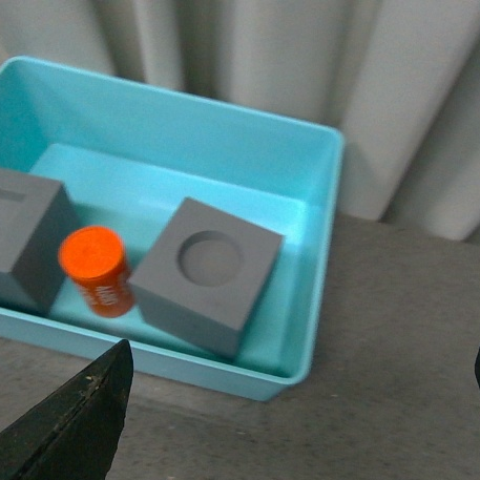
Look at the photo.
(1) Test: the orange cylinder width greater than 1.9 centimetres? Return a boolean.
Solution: true
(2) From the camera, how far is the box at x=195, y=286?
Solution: approximately 30.8 centimetres
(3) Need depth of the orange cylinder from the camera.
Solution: approximately 31.2 centimetres
